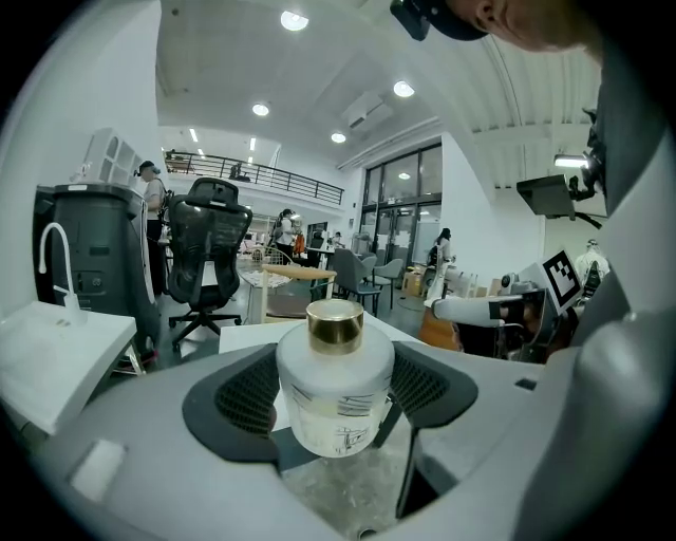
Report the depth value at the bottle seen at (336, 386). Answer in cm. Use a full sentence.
The estimated depth of the bottle seen at (336, 386) from the camera is 6.1 centimeters.

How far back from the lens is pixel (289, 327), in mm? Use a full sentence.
From where the picture was taken, pixel (289, 327) is about 612 millimeters away.

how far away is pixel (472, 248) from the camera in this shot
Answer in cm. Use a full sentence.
The depth of pixel (472, 248) is 295.4 centimeters.

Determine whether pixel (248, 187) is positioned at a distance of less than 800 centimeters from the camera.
Yes.

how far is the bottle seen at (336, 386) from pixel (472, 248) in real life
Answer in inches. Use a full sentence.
The segment joining pixel (472, 248) and the bottle seen at (336, 386) has a length of 167.2 inches.

